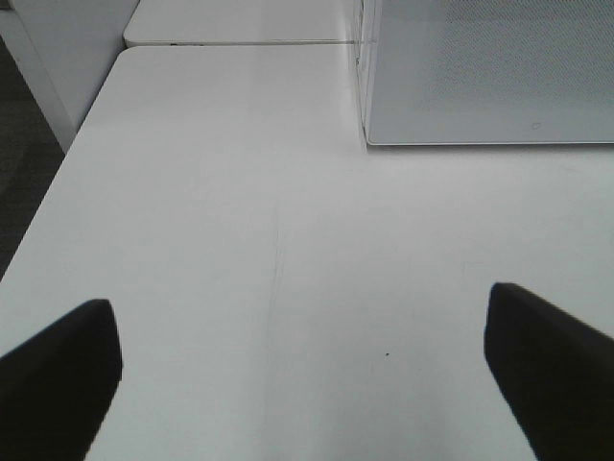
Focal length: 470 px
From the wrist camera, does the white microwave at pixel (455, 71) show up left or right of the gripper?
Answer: Right.
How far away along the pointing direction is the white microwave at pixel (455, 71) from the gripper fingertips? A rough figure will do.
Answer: 38cm.
